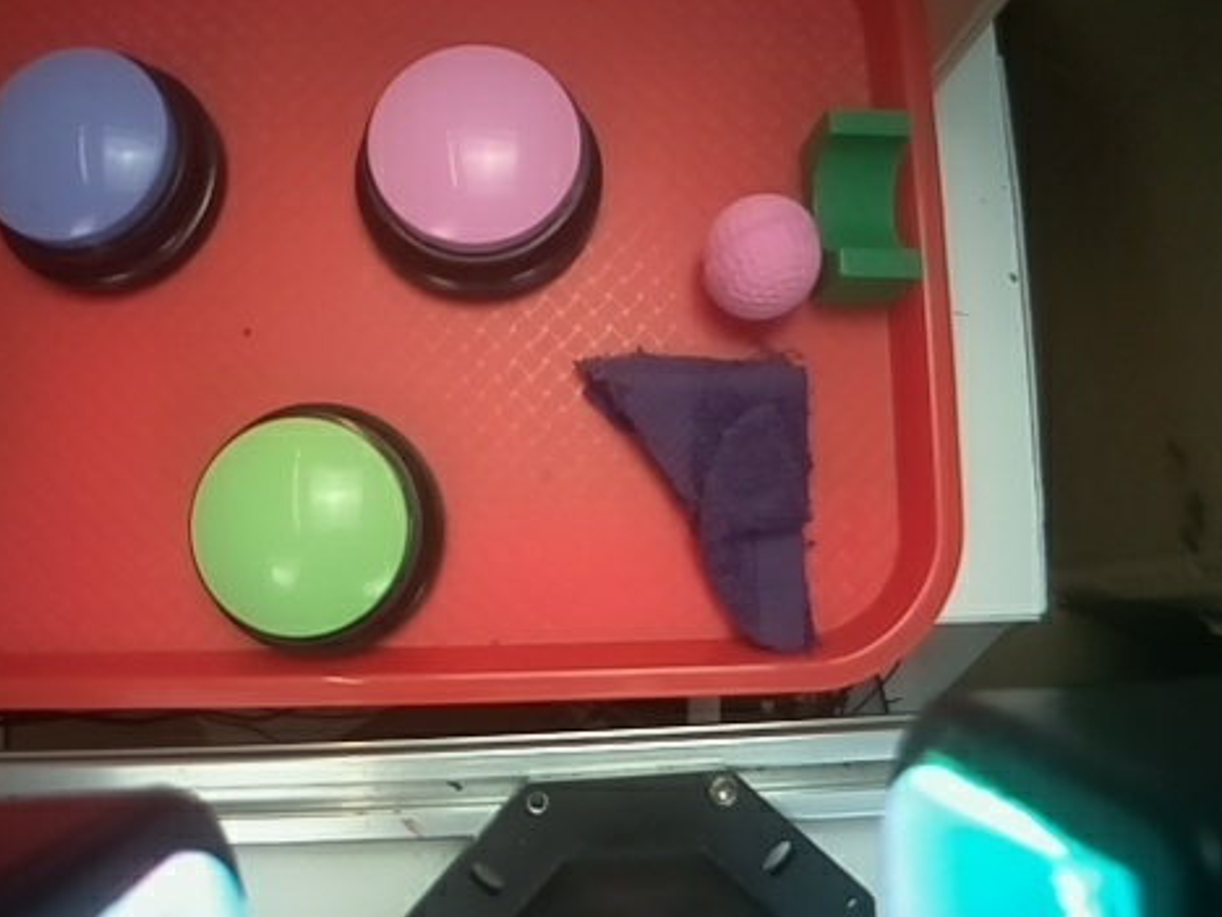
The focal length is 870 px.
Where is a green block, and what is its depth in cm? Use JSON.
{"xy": [855, 152], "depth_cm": 30.6}
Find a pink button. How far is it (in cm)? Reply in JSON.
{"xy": [471, 142], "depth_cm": 29.2}
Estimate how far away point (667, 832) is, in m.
0.278
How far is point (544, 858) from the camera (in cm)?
27.7
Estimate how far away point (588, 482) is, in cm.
32.0
